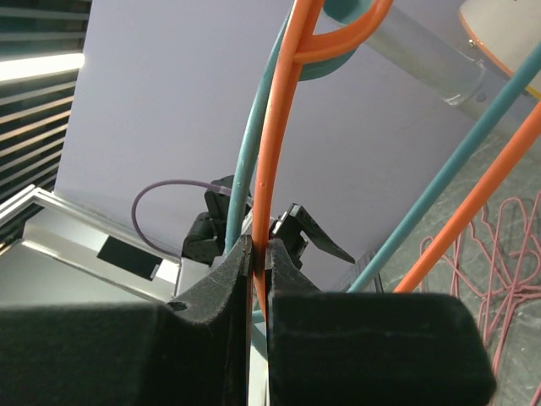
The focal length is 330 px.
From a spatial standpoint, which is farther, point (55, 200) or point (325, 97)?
point (55, 200)

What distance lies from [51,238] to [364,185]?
364.5 centimetres

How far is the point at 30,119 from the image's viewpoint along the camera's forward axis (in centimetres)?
276.3

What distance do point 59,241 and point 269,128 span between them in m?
4.022

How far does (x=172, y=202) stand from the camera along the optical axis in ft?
3.017

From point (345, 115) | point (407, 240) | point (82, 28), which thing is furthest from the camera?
point (82, 28)

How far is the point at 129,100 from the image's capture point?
0.779 metres

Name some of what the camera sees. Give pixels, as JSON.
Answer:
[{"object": "orange hanger", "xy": [274, 153]}]

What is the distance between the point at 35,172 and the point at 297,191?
3.307 meters

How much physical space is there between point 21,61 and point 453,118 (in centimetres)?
274.3

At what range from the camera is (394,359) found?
30 millimetres

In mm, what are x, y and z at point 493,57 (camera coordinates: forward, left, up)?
(435, -287, 190)

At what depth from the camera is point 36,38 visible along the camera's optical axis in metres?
2.310

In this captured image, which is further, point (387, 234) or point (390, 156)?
point (387, 234)

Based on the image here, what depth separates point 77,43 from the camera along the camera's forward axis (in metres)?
2.788

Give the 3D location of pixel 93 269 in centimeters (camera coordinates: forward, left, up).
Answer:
(356.4, 198.3, -74.3)

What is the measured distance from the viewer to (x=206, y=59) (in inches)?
28.19

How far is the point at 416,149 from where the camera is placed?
0.771 meters
